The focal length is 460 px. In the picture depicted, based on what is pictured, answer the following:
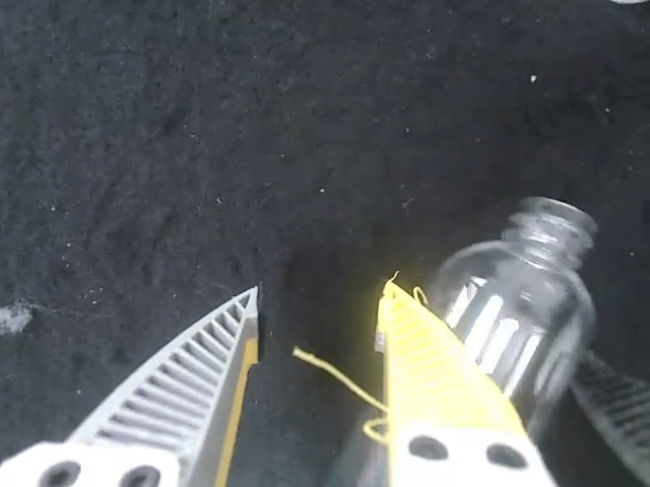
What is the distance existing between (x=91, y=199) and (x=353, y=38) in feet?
0.35

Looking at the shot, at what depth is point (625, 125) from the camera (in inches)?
6.05

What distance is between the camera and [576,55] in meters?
0.16

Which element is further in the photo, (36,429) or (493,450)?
(36,429)

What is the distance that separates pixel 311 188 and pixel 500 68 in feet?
0.25

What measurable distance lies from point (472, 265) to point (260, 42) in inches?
4.20

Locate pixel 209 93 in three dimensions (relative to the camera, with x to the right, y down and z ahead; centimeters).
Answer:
(-3.6, -5.0, 16.2)

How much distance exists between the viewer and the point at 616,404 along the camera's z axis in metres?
0.11

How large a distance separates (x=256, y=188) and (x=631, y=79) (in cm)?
13.2

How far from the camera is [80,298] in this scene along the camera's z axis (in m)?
0.15

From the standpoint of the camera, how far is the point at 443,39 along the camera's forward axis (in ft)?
0.53

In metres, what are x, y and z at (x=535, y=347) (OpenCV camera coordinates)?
(0.051, 0.025, 0.107)

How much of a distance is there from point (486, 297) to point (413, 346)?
2.4cm

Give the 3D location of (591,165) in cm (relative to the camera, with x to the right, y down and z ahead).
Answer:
(9.2, -2.4, 15.2)

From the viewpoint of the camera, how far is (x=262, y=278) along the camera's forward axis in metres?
0.15

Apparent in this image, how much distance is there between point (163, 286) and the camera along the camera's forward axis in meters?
0.15

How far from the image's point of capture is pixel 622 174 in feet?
0.50

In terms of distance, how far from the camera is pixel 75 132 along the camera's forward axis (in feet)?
0.53

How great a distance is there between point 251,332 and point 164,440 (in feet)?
0.13

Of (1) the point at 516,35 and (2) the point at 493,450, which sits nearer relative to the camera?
(2) the point at 493,450

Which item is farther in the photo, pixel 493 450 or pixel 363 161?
pixel 363 161
